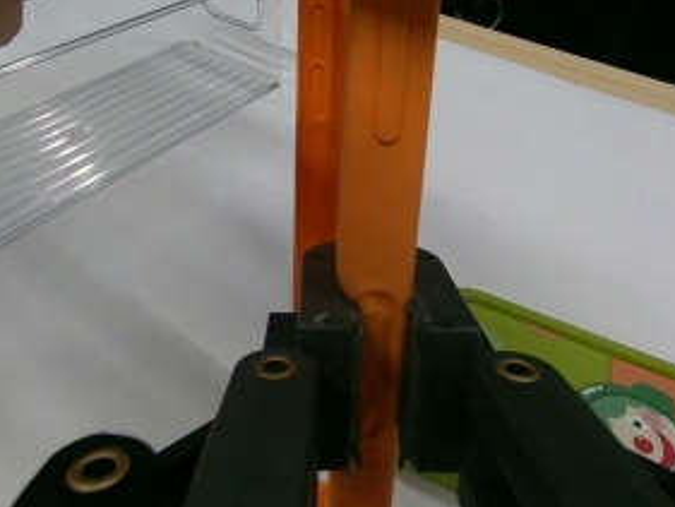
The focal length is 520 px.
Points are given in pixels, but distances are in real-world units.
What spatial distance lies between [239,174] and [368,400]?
21.1cm

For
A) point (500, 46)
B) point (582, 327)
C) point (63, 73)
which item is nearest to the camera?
point (582, 327)

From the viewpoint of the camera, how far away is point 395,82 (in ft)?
0.226

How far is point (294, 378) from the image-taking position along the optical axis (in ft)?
0.217

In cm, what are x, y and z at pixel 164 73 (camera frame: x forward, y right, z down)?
(34.4, -11.6, -12.1)

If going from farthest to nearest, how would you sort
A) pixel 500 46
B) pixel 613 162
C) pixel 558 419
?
pixel 500 46 > pixel 613 162 > pixel 558 419

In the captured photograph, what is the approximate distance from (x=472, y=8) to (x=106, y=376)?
1.638 m

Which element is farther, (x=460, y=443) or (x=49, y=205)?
(x=49, y=205)

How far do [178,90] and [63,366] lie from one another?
0.202 m

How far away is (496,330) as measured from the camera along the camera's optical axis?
0.200m

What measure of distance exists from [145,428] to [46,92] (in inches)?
9.69

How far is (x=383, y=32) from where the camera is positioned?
0.221 ft

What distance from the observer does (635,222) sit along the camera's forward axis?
0.876 feet

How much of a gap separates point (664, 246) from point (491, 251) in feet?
0.282

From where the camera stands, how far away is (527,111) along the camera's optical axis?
337 millimetres

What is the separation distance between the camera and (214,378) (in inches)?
7.54

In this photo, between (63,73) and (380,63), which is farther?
(63,73)

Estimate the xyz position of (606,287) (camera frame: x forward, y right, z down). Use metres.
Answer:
(0.235, 0.118, 0.015)

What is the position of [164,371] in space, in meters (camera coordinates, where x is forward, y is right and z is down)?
(0.192, -0.064, 0.044)

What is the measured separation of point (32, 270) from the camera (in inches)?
8.71

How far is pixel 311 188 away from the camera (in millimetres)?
128

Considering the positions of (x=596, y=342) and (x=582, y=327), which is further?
(x=582, y=327)

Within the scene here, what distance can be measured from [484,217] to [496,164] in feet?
0.153
